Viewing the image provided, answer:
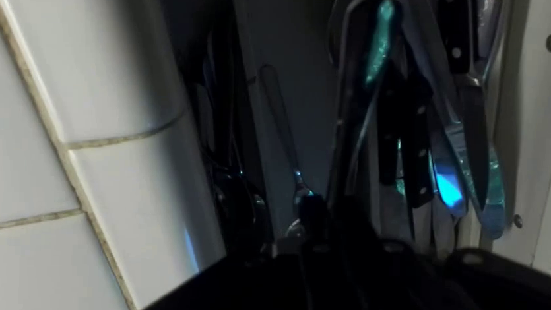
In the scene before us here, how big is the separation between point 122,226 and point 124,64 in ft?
0.208

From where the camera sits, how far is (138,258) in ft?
0.609

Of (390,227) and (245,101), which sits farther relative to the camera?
(390,227)

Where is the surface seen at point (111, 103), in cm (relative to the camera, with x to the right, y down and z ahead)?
(-5.2, -1.6, 15.1)

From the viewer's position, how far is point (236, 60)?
311 millimetres

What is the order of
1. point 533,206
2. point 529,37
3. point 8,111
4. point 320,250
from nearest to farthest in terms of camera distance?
point 320,250
point 8,111
point 529,37
point 533,206

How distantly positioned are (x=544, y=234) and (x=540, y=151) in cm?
6.9

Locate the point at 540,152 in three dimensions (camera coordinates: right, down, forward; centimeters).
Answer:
(18.2, -0.2, 34.7)

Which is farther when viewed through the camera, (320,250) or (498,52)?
(498,52)

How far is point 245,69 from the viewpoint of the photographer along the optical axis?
307mm

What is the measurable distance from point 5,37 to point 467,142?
0.296 meters

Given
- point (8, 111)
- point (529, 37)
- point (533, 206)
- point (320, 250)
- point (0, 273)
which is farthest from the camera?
point (533, 206)

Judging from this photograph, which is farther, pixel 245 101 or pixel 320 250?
pixel 245 101

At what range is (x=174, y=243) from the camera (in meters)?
0.185

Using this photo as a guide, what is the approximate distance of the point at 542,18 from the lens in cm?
30.6

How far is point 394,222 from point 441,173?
57 mm

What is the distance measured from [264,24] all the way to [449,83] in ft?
0.412

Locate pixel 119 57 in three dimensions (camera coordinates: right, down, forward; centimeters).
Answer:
(-4.7, -3.0, 14.4)

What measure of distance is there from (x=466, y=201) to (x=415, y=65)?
0.130m

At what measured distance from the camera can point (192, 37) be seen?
1.025 feet

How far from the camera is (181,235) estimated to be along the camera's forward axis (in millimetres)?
184

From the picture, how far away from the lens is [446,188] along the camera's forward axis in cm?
37.7

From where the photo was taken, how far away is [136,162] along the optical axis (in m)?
0.163
